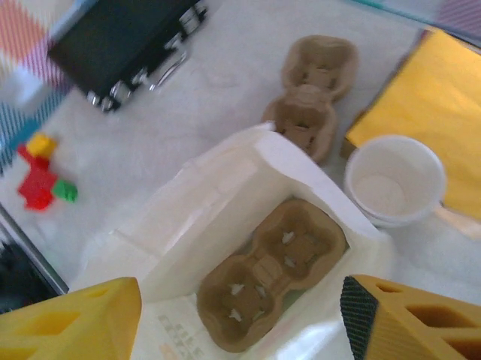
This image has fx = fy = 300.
After mirroring the image top-to-bottom, which would appear higher, the brown pulp carrier at (274, 274) or the open white cup at (394, 179)?
[1] the open white cup
[2] the brown pulp carrier

2

Suppose the photo is turned upside down. Does the brown pulp carrier at (274, 274) end up nearer the top than the open white cup at (394, 179)?
[1] yes
[2] no

1

Wiping the photo from its right edge toward its left edge, which gets reached sooner, the open white cup at (394, 179) or the brown pulp carrier at (274, 274)?
[1] the open white cup
[2] the brown pulp carrier

1

Using pixel coordinates with the origin at the top-left corner, does the open white cup at (394, 179) have a larger x value than the brown pulp carrier at (274, 274)?
[1] no
[2] yes

2

